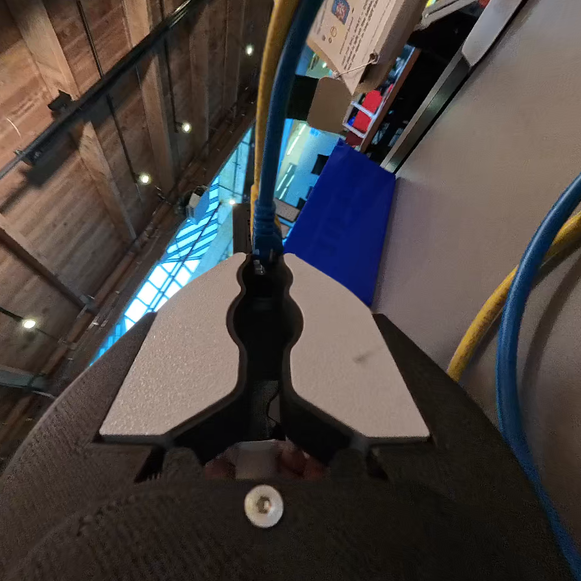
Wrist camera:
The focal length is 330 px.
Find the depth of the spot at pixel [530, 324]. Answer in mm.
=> Along the camera's viewing axis, the spot at pixel [530, 324] is 134 mm out.
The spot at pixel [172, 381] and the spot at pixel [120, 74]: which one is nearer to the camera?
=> Depth-wise, of the spot at pixel [172, 381] and the spot at pixel [120, 74], the nearer is the spot at pixel [172, 381].
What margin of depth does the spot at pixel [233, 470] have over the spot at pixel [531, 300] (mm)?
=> Along the optical axis, the spot at pixel [233, 470] is offset behind the spot at pixel [531, 300] by 77 mm.
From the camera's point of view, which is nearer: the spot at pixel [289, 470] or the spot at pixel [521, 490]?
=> Of the spot at pixel [289, 470] and the spot at pixel [521, 490], nearest the camera position is the spot at pixel [521, 490].
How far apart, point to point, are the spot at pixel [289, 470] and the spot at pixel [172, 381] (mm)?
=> A string stretched from the spot at pixel [289, 470] to the spot at pixel [172, 381] would measure 168 mm.
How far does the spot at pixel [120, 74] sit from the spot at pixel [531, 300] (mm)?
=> In the real scene, the spot at pixel [531, 300] and the spot at pixel [120, 74] are separated by 3970 mm, point to point.
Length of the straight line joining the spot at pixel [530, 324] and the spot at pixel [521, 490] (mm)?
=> The real-world distance between the spot at pixel [530, 324] and the spot at pixel [521, 490] is approximately 92 mm.
